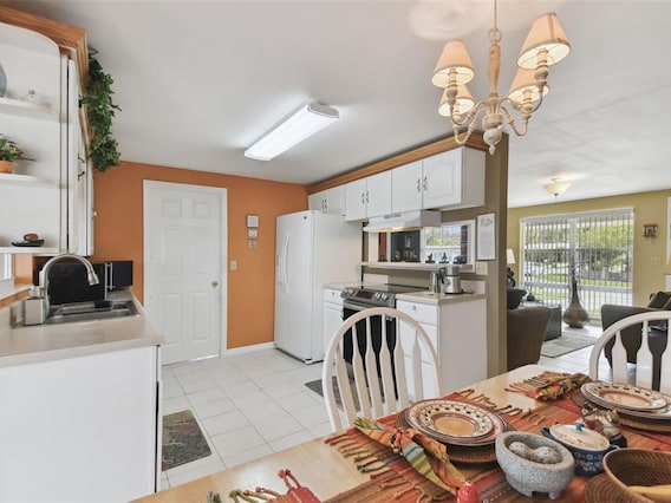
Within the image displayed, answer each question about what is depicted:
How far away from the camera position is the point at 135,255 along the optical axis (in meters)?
3.80

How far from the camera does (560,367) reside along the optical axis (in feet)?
12.9

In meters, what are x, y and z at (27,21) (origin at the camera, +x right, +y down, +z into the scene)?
(-1.20, -0.90, 1.38)

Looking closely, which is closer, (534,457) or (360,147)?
(534,457)

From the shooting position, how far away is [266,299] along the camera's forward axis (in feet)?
15.1

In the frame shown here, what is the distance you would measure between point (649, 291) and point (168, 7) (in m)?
7.16

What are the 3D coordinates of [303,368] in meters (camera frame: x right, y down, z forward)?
(-0.35, 1.28, 3.82)

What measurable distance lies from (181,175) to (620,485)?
14.3 ft

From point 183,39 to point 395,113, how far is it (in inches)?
55.6

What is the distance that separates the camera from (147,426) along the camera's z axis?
157cm

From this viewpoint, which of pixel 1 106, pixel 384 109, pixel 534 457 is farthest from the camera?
pixel 384 109

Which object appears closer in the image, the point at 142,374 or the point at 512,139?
the point at 142,374

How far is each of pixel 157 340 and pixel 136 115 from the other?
1.81 meters

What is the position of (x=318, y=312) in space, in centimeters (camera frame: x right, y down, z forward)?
(-19, 70, 403)

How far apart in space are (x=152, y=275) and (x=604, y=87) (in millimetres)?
4264

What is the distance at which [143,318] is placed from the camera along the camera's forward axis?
2.07 metres

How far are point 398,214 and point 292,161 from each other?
127 cm

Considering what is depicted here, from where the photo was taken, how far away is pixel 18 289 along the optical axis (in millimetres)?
2231

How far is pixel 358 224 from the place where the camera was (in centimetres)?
438

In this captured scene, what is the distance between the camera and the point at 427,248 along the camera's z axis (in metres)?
3.51

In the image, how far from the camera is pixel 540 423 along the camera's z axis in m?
1.02

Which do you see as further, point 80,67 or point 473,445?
point 80,67

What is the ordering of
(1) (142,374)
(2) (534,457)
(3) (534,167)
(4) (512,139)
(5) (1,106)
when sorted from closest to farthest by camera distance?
(2) (534,457), (5) (1,106), (1) (142,374), (4) (512,139), (3) (534,167)
